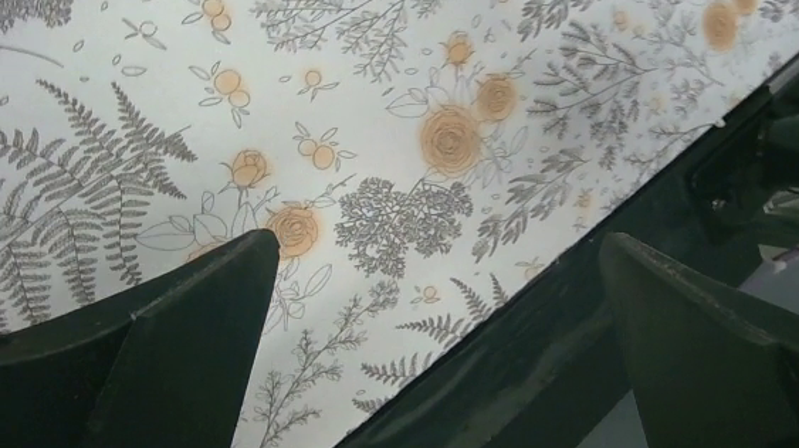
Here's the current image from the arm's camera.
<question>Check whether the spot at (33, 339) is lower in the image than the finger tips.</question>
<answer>Yes</answer>
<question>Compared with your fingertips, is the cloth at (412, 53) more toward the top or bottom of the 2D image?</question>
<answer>Top</answer>
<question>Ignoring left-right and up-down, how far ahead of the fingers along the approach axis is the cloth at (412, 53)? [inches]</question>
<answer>7.0</answer>
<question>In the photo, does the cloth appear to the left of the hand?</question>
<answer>Yes</answer>
